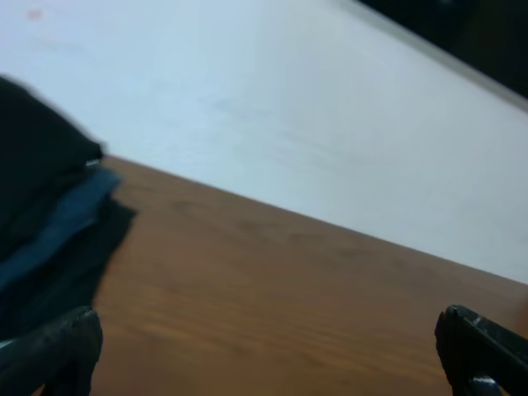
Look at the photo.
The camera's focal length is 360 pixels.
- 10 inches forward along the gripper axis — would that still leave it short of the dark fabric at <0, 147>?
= Nope.
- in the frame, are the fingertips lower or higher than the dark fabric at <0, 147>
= Lower.
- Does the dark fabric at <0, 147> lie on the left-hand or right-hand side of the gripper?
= left
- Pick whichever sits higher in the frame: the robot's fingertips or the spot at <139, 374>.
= The robot's fingertips.
